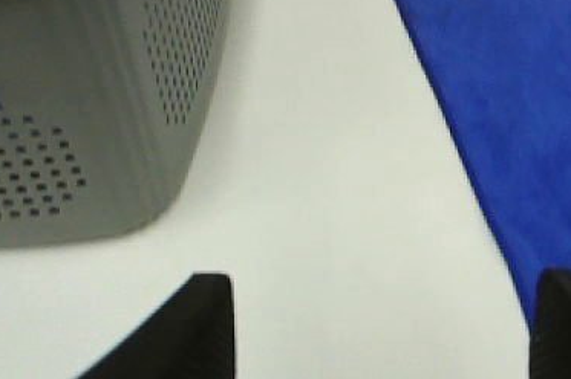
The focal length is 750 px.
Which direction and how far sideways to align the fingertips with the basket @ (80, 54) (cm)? left: 13.3 cm
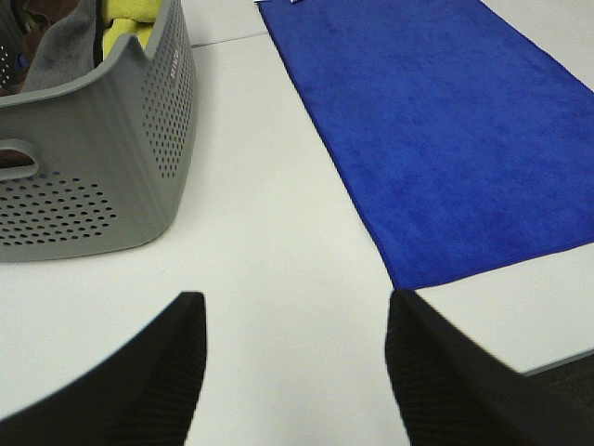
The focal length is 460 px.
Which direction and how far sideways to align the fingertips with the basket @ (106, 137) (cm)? left: 13.6 cm
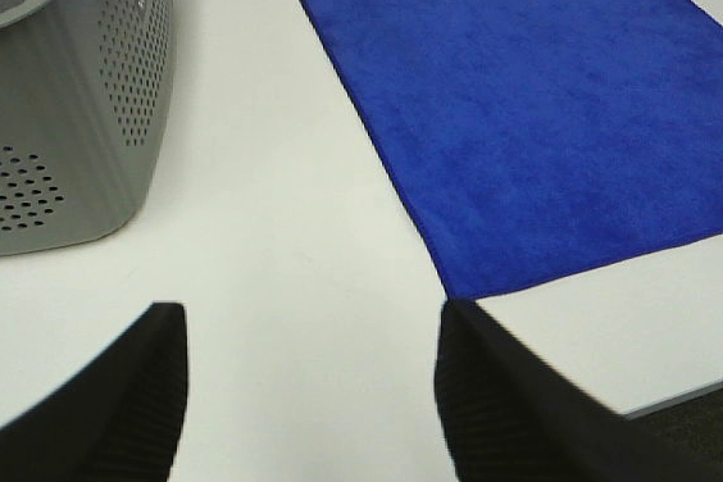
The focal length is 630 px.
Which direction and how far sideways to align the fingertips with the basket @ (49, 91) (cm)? left: 13.6 cm
